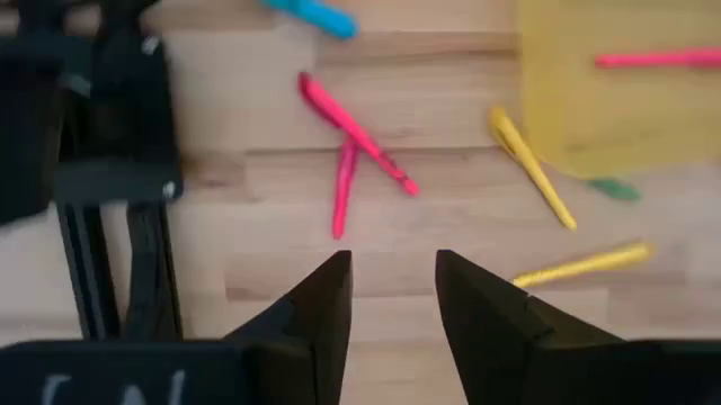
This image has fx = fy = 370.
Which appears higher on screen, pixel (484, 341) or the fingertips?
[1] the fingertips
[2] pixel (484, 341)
1
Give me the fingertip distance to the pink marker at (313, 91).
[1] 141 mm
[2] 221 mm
2
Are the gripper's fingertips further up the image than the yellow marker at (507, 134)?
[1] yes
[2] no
2
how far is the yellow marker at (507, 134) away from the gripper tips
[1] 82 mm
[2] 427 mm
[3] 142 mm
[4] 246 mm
4
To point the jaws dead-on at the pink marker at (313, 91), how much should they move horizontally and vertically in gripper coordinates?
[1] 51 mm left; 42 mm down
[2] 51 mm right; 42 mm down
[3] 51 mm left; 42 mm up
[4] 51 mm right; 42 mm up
3
